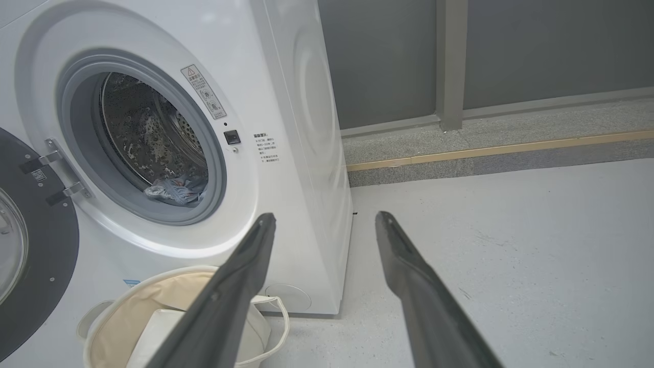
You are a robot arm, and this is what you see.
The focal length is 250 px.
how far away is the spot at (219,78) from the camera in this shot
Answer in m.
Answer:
0.344 metres
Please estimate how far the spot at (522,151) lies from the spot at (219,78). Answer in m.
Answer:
1.070 metres
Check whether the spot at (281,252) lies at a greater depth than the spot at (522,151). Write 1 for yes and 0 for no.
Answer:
0
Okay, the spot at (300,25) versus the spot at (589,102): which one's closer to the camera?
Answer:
The spot at (300,25)
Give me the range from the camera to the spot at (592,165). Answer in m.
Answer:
0.909 metres
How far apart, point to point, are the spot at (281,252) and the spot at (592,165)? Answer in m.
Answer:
1.196 metres
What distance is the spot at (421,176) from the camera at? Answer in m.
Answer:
1.052 metres
